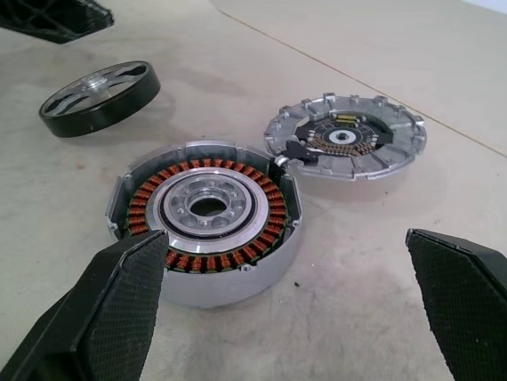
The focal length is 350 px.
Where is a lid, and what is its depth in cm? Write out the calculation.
Position in the image: (351, 138)
Opposite edges: (266, 131), (425, 142)
Size in pixels = √((425 − 266)² + (142 − 131)²) = 159 px
Actual size ≈ 8.7 cm
Depth = focal length × actual size / size in pixels = 350 × 8.7 / 159 = 19.2 cm
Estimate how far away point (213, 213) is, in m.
0.17
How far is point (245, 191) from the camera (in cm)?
16.9
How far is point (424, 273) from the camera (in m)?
0.09
